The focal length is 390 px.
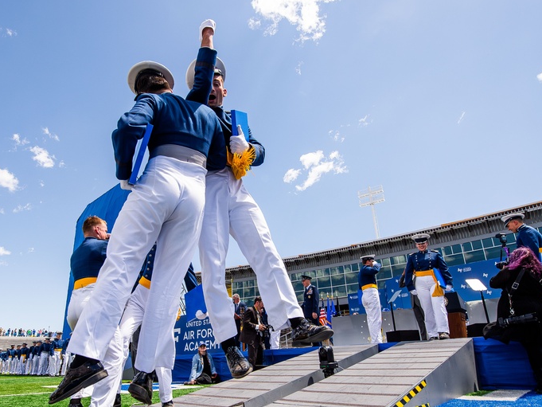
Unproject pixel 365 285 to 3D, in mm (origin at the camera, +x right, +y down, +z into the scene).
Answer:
(2574, 2303, 11061)

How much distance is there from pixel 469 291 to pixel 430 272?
15.1 meters

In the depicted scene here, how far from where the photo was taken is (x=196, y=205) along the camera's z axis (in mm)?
2461

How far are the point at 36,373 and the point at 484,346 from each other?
21045 millimetres

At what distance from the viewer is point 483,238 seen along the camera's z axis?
40244mm

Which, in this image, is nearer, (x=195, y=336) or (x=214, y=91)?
(x=214, y=91)

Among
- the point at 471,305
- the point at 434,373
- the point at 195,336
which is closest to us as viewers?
the point at 434,373

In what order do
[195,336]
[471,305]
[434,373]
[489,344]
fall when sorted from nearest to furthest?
[434,373]
[489,344]
[195,336]
[471,305]

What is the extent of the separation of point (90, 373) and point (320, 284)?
46.7 meters

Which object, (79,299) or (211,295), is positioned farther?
(79,299)

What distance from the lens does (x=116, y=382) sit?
10.8 feet

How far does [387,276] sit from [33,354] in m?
35.1

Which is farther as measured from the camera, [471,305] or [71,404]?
[471,305]

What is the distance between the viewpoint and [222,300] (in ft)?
8.59

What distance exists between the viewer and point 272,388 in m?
3.95

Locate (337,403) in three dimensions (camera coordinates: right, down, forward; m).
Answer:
(0.51, 1.56, 3.02)

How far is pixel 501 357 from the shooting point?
5392mm

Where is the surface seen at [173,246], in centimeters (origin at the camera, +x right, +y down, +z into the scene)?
(-65, 29, 249)

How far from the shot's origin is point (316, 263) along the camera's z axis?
159 ft

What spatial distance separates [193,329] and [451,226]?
122ft

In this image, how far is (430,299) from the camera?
885 centimetres

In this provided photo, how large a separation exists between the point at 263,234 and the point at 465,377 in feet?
12.5

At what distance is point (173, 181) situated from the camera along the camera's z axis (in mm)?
2322
